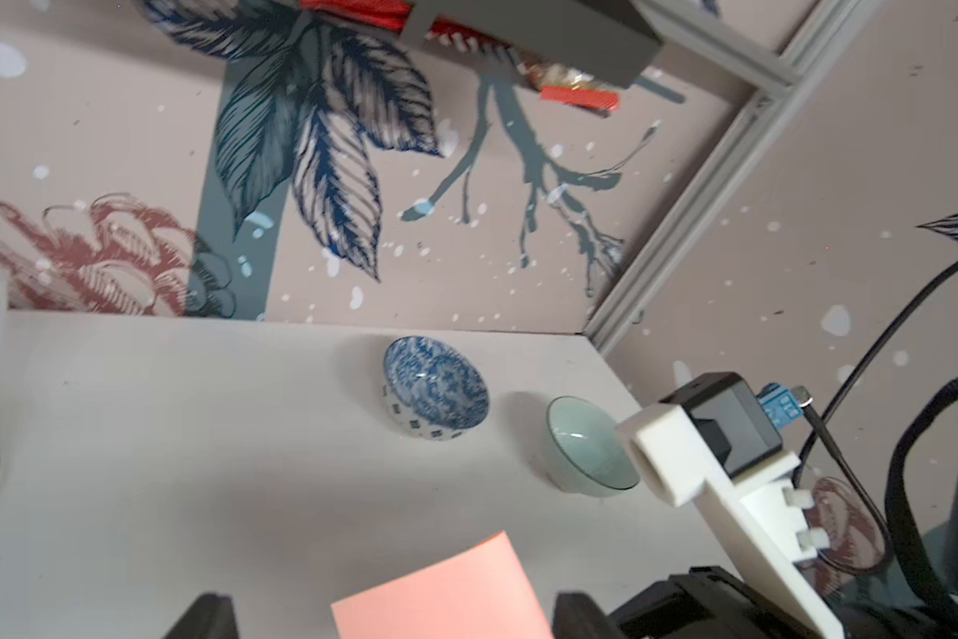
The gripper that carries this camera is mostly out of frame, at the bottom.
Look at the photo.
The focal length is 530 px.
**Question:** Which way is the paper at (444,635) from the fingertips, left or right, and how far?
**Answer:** Right: 1.7 cm

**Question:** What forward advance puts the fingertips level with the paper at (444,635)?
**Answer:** 7.0 cm

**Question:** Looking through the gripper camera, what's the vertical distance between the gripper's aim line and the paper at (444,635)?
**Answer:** Down: 11.0 cm

